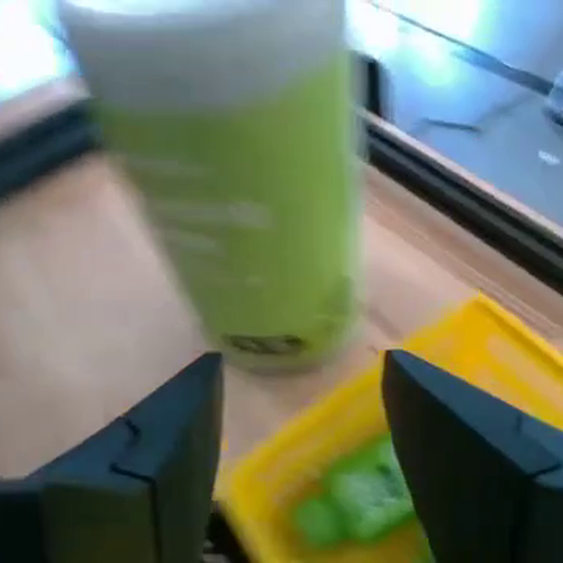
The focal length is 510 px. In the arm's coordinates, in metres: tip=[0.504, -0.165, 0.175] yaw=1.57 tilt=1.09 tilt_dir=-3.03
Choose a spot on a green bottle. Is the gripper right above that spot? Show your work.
Green bottle: pixel (355, 499)
Where the gripper would land: (356, 525)
Offset right in the picture ≈ 0.001 m
Offset up in the picture ≈ 0.008 m
Picture right, in the arm's axes = (cos(yaw), sin(yaw)) = (cos(1.57), sin(1.57)) = (0.001, 1.000)
Picture up, in the arm's axes = (-sin(yaw), cos(yaw)) = (-1.000, 0.001)
Move = offset right * picture right + offset up * picture up = 0.001 * (0.001, 1.000) + 0.008 * (-1.000, 0.001) = (-0.008, 0.001) m
Target = tip + move = (0.504, -0.165) + (-0.008, 0.001) = (0.496, -0.164) m
Length of the move = sqrt((-0.008)^2 + 0.001^2) = 0.008 m
Lined up (within 0.02 m)? 0.008 < 0.02, so yes
